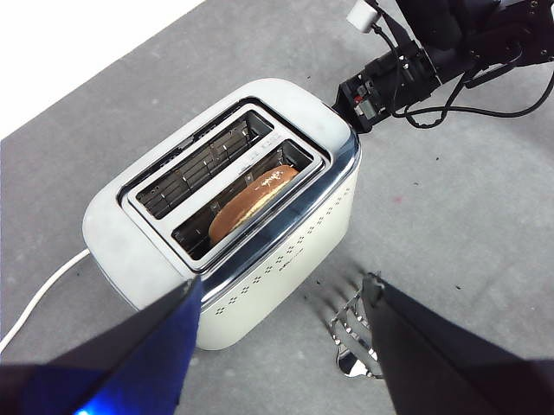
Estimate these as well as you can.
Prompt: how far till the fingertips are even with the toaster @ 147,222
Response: 19.9 centimeters

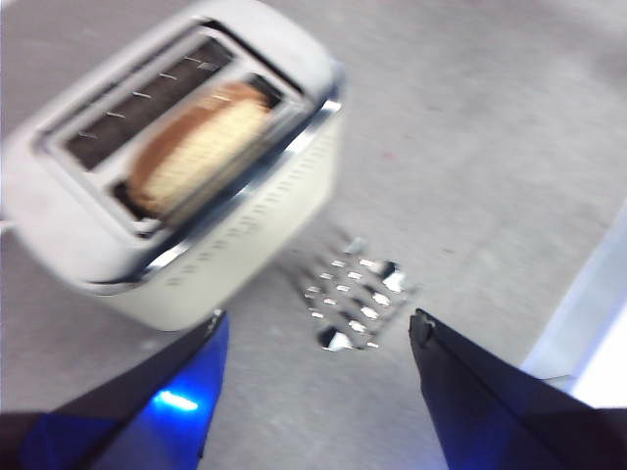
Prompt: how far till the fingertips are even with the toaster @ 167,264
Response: 15.2 centimeters

